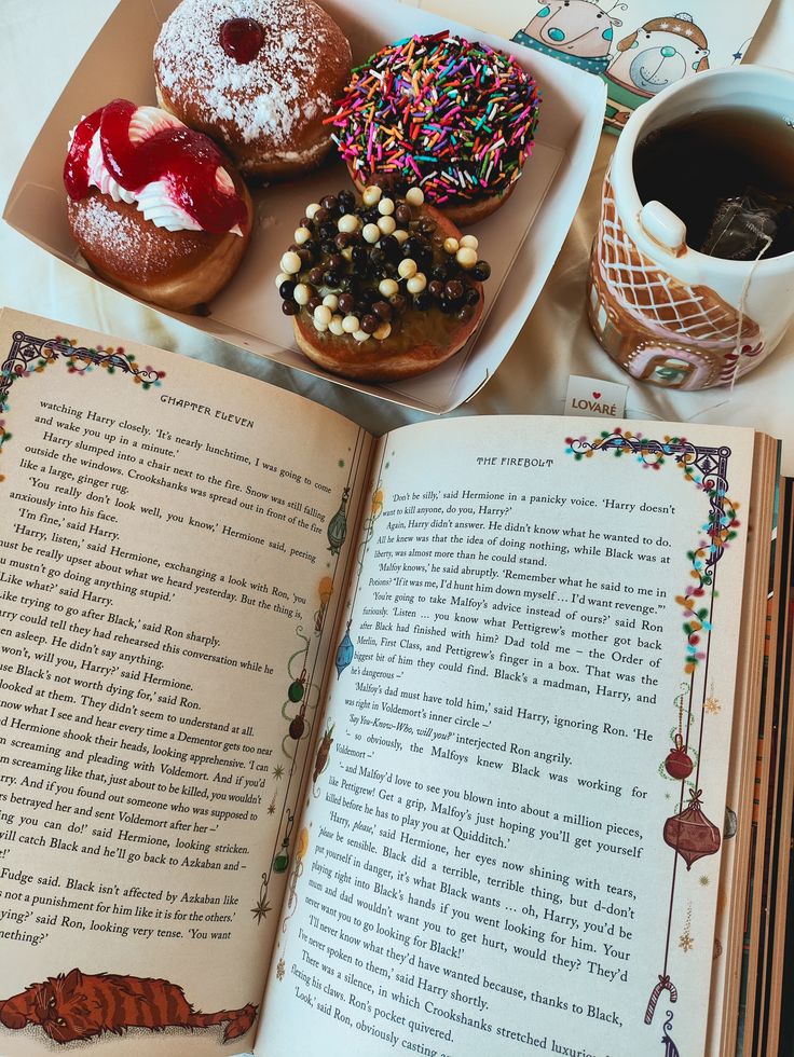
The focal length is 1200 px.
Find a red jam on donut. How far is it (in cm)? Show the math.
Location: (156, 164)
Opposite edges: (74, 132), (245, 207)
Apparent span = √((245 - 74)² + (207 - 132)²) = 187 px
Real span ≈ 7.5 cm
Distance = focal length · real span / apparent span = 1200 · 7.5 / 187 = 48.1 cm
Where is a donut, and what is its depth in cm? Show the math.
Location: (439, 123)
Opposite edges: (338, 101), (532, 140)
Apparent span = √((532 - 338)² + (140 - 101)²) = 198 px
Real span ≈ 8.2 cm
Distance = focal length · real span / apparent span = 1200 · 8.2 / 198 = 49.7 cm
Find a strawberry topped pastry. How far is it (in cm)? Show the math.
Location: (154, 205)
Opposite edges: (90, 114), (217, 291)
Apparent span = √((217 - 90)² + (291 - 114)²) = 218 px
Real span ≈ 8.9 cm
Distance = focal length · real span / apparent span = 1200 · 8.9 / 218 = 49.0 cm
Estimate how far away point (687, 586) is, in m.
0.430
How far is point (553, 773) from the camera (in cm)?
42.5
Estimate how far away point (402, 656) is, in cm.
45.4
